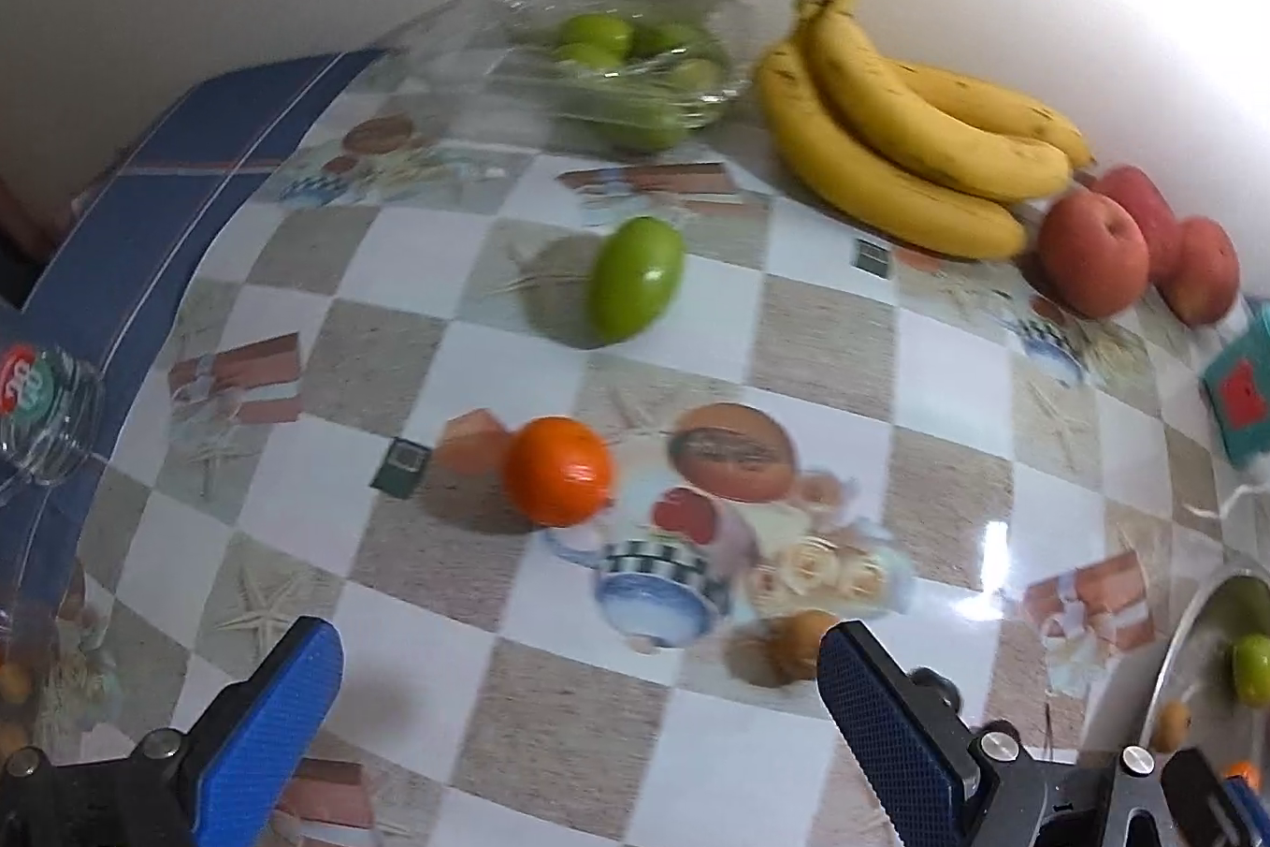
[request] Grasp planning: width of the green fruit at 636,279? Tell me briefly.
[reply] For the green fruit at 636,279, the width is 3.5 centimeters.
[request] For the log: distance between the small brown fruit at 795,644 and the green fruit at 636,279? Answer in a sentence.
[reply] The distance of the small brown fruit at 795,644 from the green fruit at 636,279 is about 14.8 centimeters.
[request] Distance of the green fruit at 636,279 from the lens? Answer in a sentence.
[reply] Measured from the camera, the green fruit at 636,279 is 21.8 centimeters away.
